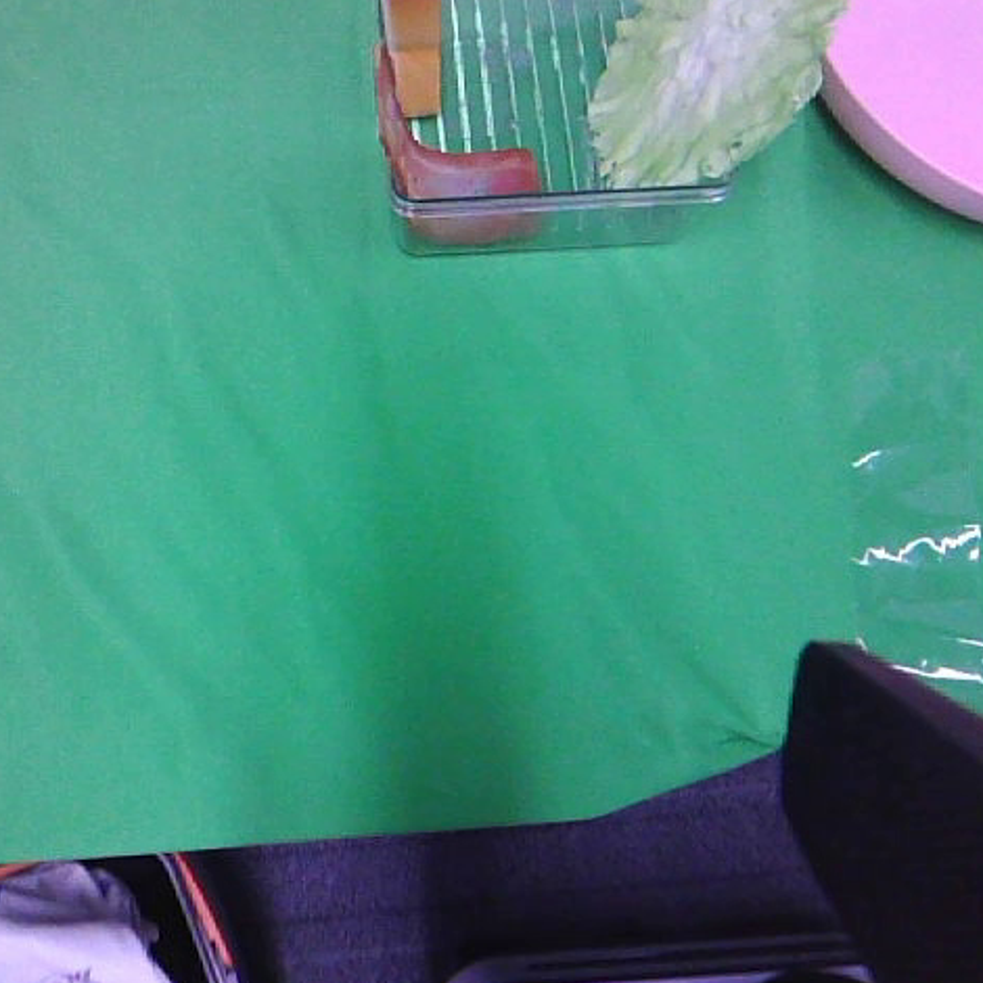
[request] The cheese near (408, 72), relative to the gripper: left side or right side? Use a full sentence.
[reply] The side of the gripper that the cheese near (408, 72) is on is the right.
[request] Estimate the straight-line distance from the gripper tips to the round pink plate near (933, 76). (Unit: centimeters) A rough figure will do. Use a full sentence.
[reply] From the end effector fingertips to the round pink plate near (933, 76) it is 44 cm.
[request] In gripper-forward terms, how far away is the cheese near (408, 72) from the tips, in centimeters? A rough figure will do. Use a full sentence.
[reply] Along where the gripper points, the separation between its tips and the cheese near (408, 72) is 33 cm.
